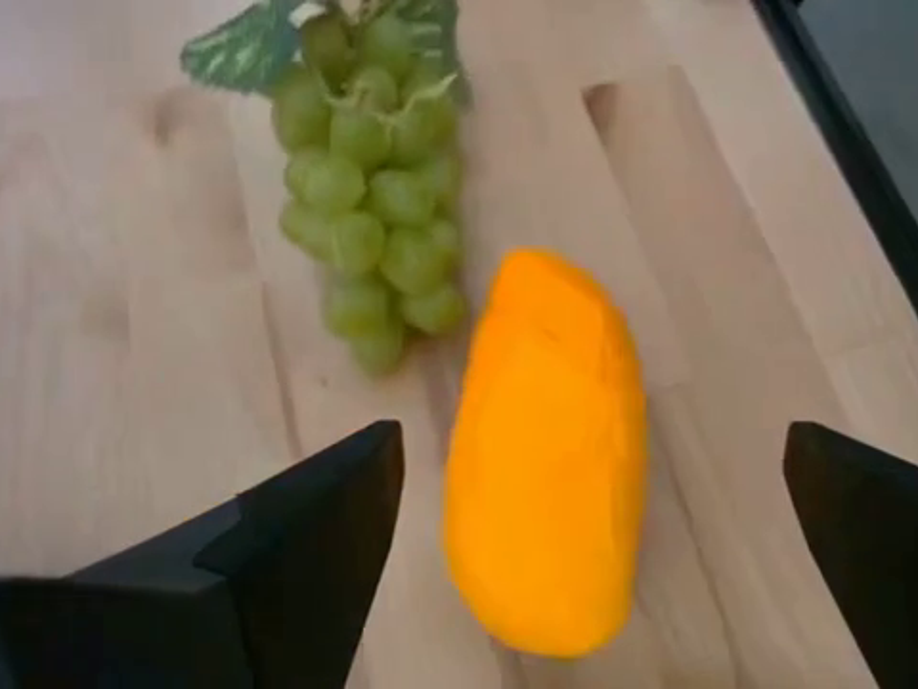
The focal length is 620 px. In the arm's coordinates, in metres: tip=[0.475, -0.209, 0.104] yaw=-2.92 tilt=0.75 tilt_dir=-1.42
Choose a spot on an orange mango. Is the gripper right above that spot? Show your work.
Orange mango: at (549, 481)
Going straight down, the gripper lands at: (565, 504)
Gap right in the picture: about -0.004 m
Gap up in the picture: about 0.005 m
Picture right, in the arm's axes = (cos(yaw), sin(yaw)) = (cos(-2.92), sin(-2.92)) = (-0.976, -0.220)
Picture up, in the arm's axes = (-sin(yaw), cos(yaw)) = (0.220, -0.976)
Move = gap right * picture right + gap up * picture up = -0.004 * (-0.976, -0.220) + 0.005 * (0.220, -0.976) = (0.005, -0.004) m
New position = tip + move = (0.475, -0.209) + (0.005, -0.004) = (0.480, -0.213) m
Length of the move = sqrt(0.005^2 + (-0.004)^2) = 0.006 m
Lined up (within 0.02 m)? 0.006 < 0.02, so yes
